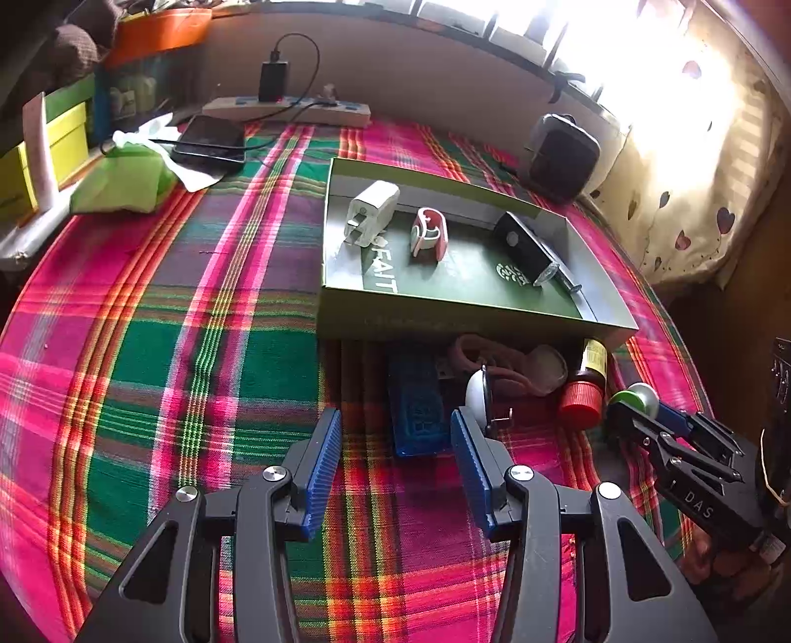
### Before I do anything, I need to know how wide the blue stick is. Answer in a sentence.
The physical width of the blue stick comes out to 0.024 m.

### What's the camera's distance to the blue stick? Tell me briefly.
The camera depth at the blue stick is 0.125 m.

